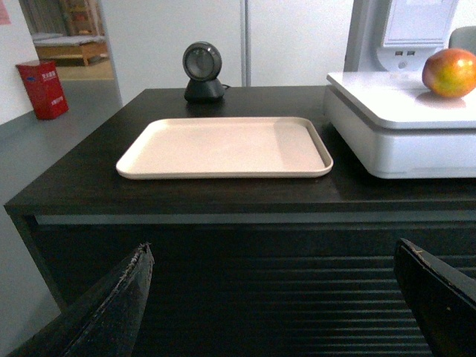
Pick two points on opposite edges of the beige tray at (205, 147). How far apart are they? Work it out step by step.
True size ≈ 30.3 cm
Opposite edges: (128, 149), (324, 146)
Size in pixels = sqrt((324 - 128)^2 + (149 - 146)^2) = 196 px
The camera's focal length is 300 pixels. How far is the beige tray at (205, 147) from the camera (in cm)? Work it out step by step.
Distance from the camera = focal length * true size / size in pixels = 300 * 30.3 / 196 = 46.4 cm
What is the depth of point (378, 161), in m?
0.35
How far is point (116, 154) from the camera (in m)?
0.48
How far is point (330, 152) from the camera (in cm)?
46.8
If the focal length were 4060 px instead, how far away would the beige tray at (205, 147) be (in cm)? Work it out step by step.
Distance from the camera = focal length * true size / size in pixels = 4060 * 30.3 / 196 = 627.6 cm
